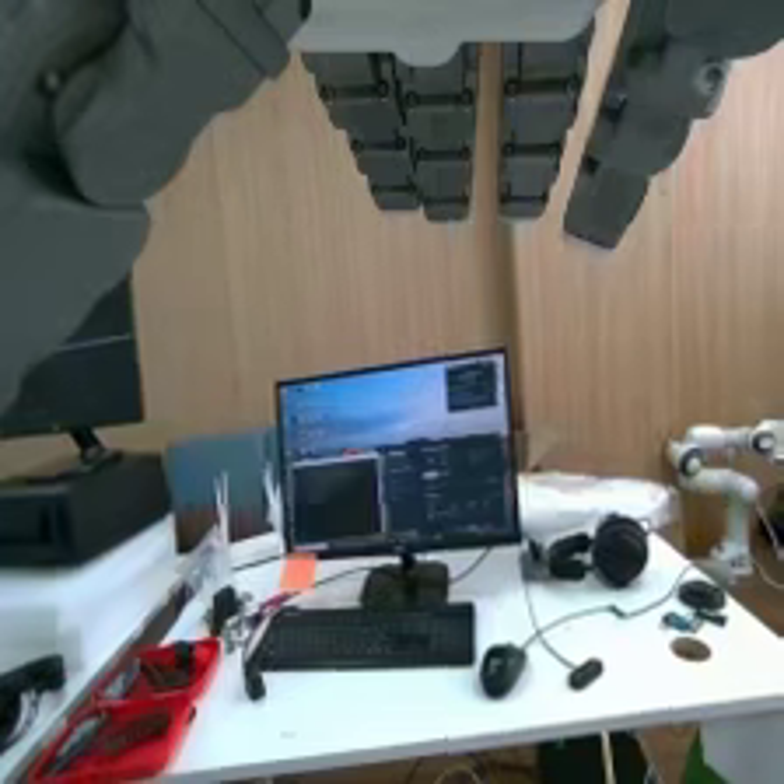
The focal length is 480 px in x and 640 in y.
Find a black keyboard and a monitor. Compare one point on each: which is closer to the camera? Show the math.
Black keyboard: pixel (435, 635), depth ≈ 91.8 cm
Monitor: pixel (411, 460), depth ≈ 108.4 cm
Compare the depths: 91.8 < 108.4
Closer to the camera: black keyboard
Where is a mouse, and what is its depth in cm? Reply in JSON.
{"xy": [502, 666], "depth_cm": 78.9}
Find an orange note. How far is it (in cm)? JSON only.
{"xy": [299, 568], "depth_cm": 110.1}
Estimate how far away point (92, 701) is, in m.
0.868
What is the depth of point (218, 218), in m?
2.797
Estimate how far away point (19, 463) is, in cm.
269.9
